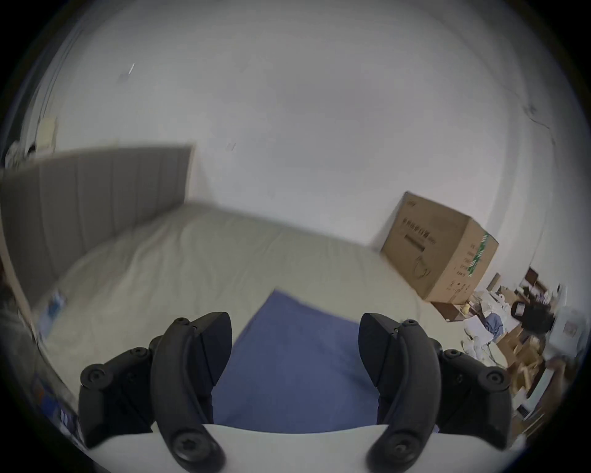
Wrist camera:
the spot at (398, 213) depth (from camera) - 117 cm.
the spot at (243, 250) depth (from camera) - 71 cm.
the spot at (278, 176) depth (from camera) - 107 cm.
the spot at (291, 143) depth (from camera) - 98 cm.
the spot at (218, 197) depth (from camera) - 111 cm.
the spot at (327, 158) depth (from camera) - 102 cm.
